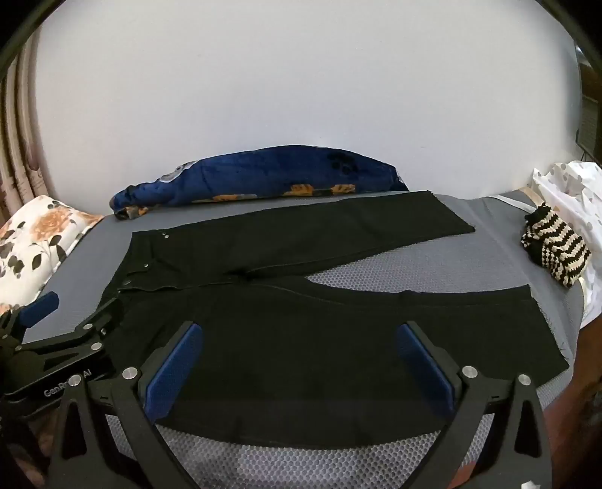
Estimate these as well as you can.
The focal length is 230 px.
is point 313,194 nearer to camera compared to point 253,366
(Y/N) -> N
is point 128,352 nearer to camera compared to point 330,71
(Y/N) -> Y
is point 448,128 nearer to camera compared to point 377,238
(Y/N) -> N
